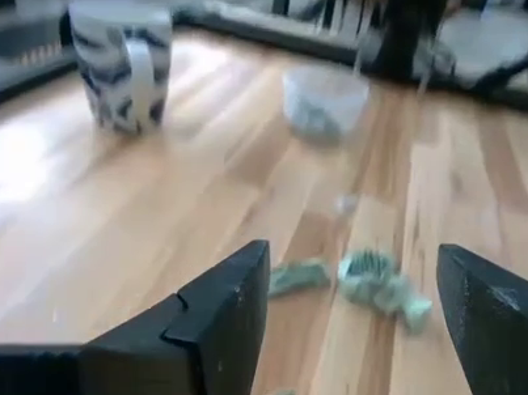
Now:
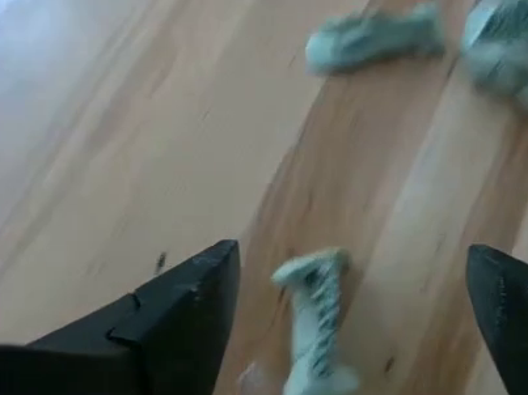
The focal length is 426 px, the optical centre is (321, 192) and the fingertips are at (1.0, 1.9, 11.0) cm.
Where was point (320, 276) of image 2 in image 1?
out of view
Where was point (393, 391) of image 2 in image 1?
out of view
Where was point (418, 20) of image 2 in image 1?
[313, 266]
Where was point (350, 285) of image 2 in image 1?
out of view
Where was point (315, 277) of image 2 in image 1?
out of view
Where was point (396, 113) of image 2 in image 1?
[308, 318]
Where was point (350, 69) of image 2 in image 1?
[279, 295]
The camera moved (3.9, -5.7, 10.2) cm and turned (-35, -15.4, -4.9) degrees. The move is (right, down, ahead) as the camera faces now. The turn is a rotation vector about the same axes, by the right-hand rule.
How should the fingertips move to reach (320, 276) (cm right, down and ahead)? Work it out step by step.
In image 1: out of view, so can't triangulate
Estimated depth: about 13.1 cm
Right of the camera = (x - centre x) * depth / focal length = (320 - 321) * 13.1 / 426 = 0.0 cm
Down from the camera = (y - centre y) * depth / focal length = (276 - 192) * 13.1 / 426 = 2.6 cm
Offset = (right, down, depth) - fingertips = (0.0, 2.6, 13.1) - (1.0, 1.9, 11.0) = (-1.0, 0.7, 2.1) cm
Between the fingers? no
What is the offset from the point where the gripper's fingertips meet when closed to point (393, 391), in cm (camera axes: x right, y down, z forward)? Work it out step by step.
In image 1: out of view, so can't triangulate
Estimated depth: about 13.0 cm
Right of the camera = (x - centre x) * depth / focal length = (393 - 321) * 13.0 / 426 = 2.2 cm
Down from the camera = (y - centre y) * depth / focal length = (391 - 192) * 13.0 / 426 = 6.1 cm
Offset = (right, down, depth) - fingertips = (2.2, 6.1, 13.0) - (1.0, 1.9, 11.0) = (1.2, 4.2, 2.0) cm
Between the fingers? no
